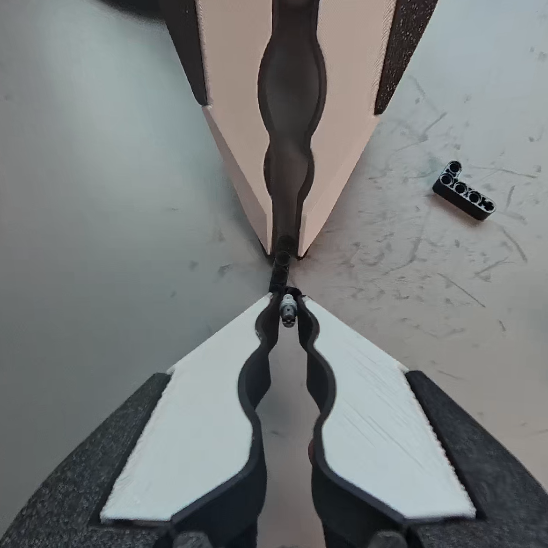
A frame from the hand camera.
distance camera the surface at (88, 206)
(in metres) 0.193 m
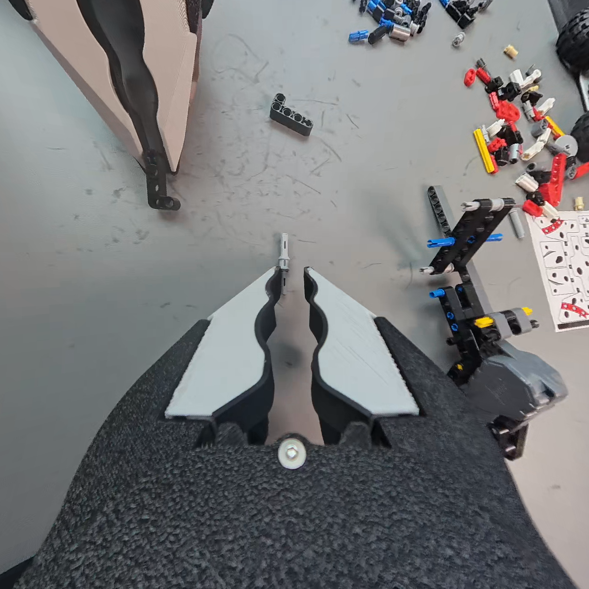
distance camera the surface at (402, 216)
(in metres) 0.190 m
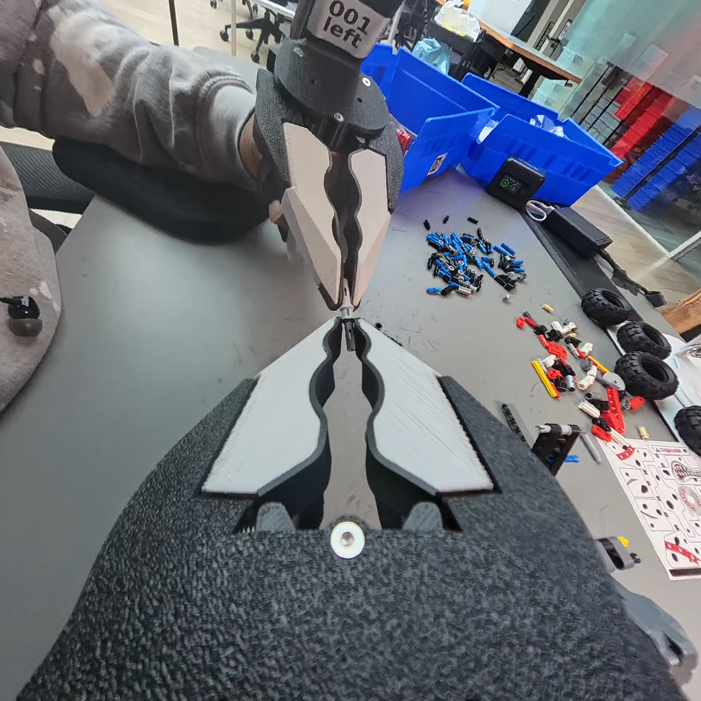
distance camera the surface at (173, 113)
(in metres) 0.233 m
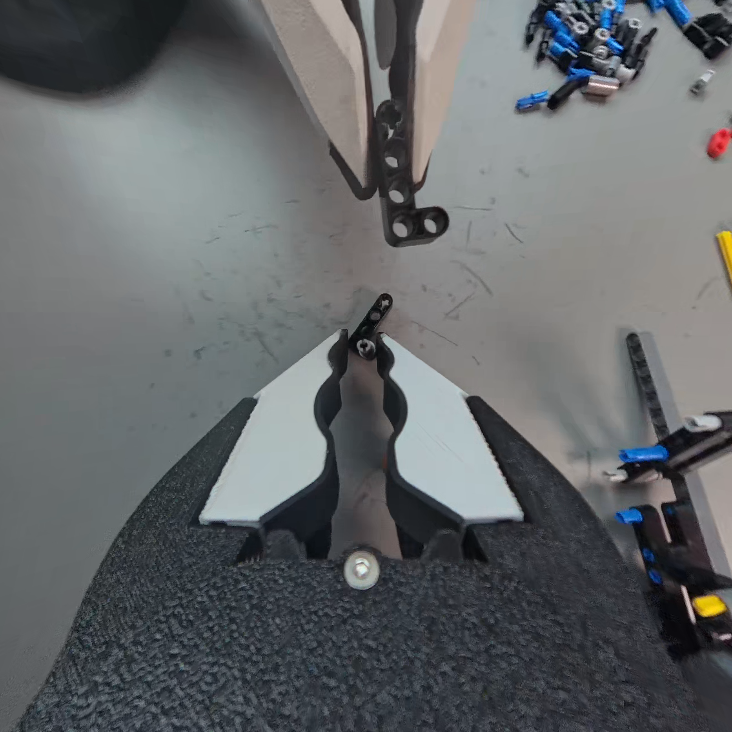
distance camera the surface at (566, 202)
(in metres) 0.174 m
